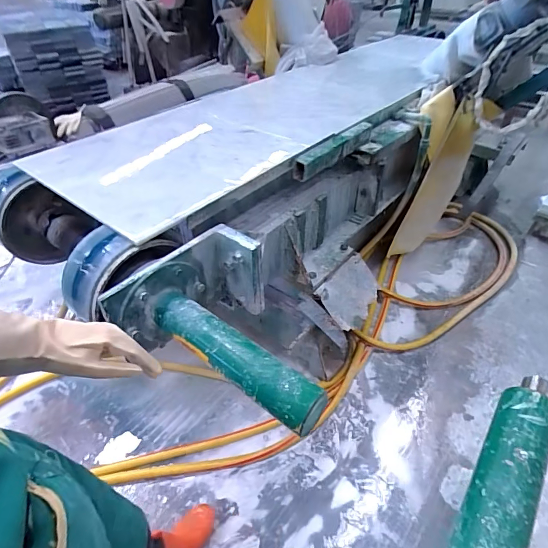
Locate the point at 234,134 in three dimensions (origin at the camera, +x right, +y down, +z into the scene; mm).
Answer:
(-121, -433, 1171)

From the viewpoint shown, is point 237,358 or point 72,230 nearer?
point 237,358

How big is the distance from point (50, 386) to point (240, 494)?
76.7cm

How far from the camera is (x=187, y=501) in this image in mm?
1134

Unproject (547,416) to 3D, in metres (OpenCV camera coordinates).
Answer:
(0.451, 0.235, 0.623)

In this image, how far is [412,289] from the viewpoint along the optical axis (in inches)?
68.67

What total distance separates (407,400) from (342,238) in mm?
628

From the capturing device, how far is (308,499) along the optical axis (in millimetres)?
1142

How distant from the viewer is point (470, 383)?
55.64 inches

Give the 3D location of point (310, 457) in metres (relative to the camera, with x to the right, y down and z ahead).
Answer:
(0.117, 0.598, 1.229)

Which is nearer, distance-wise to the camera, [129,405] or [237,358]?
[237,358]

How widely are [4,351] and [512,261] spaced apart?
2.025m

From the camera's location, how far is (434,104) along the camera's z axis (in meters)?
1.358

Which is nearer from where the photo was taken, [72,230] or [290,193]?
[72,230]

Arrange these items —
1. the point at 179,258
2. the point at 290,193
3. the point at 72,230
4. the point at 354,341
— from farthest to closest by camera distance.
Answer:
the point at 354,341 > the point at 290,193 > the point at 72,230 > the point at 179,258

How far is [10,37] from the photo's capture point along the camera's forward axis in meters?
2.164

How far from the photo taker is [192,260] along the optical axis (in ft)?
2.820

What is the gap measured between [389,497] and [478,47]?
1512 mm

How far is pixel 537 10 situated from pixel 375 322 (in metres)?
1.157

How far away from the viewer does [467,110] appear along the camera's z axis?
1.321 m

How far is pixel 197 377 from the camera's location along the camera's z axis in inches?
57.15

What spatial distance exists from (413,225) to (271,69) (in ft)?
3.169

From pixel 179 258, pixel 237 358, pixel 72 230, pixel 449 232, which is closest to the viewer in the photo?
pixel 237 358
